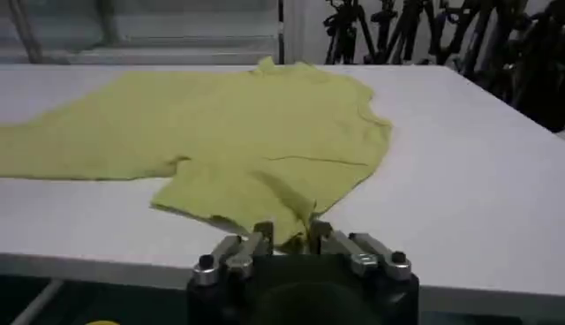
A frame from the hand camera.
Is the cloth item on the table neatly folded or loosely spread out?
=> Loosely spread out
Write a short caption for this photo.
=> Robot gripper at a yellow-green garment on a white table
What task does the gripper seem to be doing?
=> Handling a garment, perhaps to fold or straighten it
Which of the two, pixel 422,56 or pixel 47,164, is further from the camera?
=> pixel 422,56
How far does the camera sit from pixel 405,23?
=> 1131 mm
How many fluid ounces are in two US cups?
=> Two US cups hold 16 US fluid ounces.
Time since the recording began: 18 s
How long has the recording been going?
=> 18 seconds
